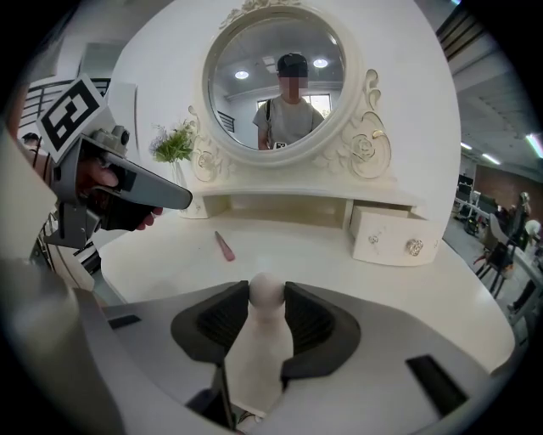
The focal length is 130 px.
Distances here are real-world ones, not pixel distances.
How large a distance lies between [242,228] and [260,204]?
0.142 m

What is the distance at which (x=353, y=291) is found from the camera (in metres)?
0.128

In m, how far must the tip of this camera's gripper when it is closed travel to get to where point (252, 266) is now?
0.088

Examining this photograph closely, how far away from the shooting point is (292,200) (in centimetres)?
38.1

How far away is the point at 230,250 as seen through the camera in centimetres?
22.8

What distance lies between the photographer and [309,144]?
295mm

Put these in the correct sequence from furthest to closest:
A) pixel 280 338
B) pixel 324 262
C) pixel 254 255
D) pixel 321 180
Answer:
pixel 321 180
pixel 254 255
pixel 324 262
pixel 280 338

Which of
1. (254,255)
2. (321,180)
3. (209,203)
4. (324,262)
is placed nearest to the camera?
(324,262)

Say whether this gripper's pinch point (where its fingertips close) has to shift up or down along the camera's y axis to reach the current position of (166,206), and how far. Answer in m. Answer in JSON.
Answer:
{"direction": "up", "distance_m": 0.068}

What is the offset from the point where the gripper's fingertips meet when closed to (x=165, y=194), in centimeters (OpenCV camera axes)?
(-10.5, -8.1, 0.9)

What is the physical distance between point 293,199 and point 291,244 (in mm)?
181

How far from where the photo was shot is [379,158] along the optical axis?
9.83 inches

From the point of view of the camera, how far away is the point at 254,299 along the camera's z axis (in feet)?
0.322

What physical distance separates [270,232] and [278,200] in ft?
0.474

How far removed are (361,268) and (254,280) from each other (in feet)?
0.523

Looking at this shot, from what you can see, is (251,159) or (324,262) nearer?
(324,262)

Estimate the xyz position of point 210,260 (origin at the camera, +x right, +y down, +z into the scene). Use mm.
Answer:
(-101, 71, 208)

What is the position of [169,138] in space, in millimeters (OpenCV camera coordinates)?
(-382, -313, 371)

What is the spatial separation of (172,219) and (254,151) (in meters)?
0.383

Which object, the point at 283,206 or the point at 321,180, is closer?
the point at 321,180

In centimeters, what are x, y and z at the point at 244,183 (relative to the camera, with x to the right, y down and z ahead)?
(-8.0, -12.1, 41.7)

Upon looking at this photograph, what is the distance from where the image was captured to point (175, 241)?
0.273m

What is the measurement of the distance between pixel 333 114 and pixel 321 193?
0.707 ft

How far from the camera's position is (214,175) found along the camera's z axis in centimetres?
43.8

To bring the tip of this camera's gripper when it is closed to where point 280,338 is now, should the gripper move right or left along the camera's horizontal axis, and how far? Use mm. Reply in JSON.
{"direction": "right", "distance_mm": 19}

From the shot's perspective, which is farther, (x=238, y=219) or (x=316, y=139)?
(x=238, y=219)

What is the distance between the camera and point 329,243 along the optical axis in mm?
228
